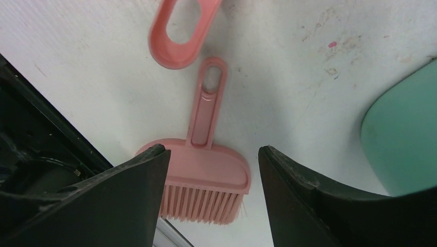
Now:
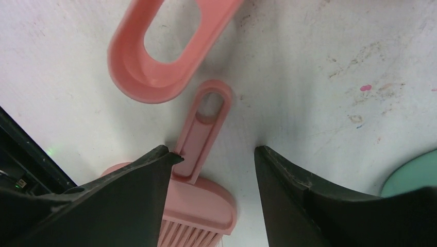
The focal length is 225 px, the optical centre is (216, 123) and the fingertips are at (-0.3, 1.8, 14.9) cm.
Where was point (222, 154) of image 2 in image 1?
[231, 120]
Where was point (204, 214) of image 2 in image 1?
[223, 178]
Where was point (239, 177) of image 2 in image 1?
[249, 140]
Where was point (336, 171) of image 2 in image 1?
[327, 120]
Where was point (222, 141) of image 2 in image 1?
[229, 109]
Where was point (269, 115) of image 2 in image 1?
[263, 80]
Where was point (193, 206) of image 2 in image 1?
[213, 172]
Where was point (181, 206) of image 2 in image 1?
[202, 173]
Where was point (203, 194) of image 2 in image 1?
[219, 159]
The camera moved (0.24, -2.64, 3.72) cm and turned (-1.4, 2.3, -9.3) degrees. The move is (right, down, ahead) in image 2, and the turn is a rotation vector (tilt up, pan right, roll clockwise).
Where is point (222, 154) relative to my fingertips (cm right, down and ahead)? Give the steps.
Match in image 1: (231, 120)
Lens distortion: small
Without the rotation = (231, 120) rotated by (1.4, -2.3, 9.3) degrees = (223, 116)
Parallax in y = 116 - 154 = -38 px
Pixels from centre = 116 - 123 = -7 px
Depth = (focal length * move down - pixels from centre * move ahead) / parallax = (225 * (-2.64) - (-7) * 3.72) / (-38) = (-594 - (-26.04)) / (-38) = -567.96 / (-38) = 14.9 cm
Right of the camera = (x - centre x) * depth / focal length = (222 - 216) * 14.9 / 225 = 0.4 cm
Down from the camera = (y - centre y) * depth / focal length = (154 - 123) * 14.9 / 225 = 2.1 cm
Offset = (right, down, depth) - fingertips = (0.4, 2.1, 14.9) - (-0.3, 1.8, 14.9) = (0.7, 0.3, 0.0) cm
Between the fingers? yes
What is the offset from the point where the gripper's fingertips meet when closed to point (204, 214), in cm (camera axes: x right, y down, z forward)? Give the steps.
Match in image 1: (223, 178)
Lens distortion: small
Without the rotation = (223, 178) rotated by (1.4, -2.3, 9.3) degrees = (206, 172)
Parallax in y = 172 - 214 = -42 px
Pixels from centre = 172 - 123 = 49 px
Depth = (focal length * move down - pixels from centre * move ahead) / parallax = (225 * (-2.64) - 49 * 3.72) / (-42) = (-594 - 182.28) / (-42) = -776.28 / (-42) = 18.5 cm
Right of the camera = (x - centre x) * depth / focal length = (204 - 216) * 18.5 / 225 = -1.0 cm
Down from the camera = (y - centre y) * depth / focal length = (214 - 123) * 18.5 / 225 = 7.5 cm
Offset = (right, down, depth) - fingertips = (-1.0, 7.5, 18.5) - (-0.3, 1.8, 14.9) = (-0.7, 5.7, 3.6) cm
Between the fingers? no
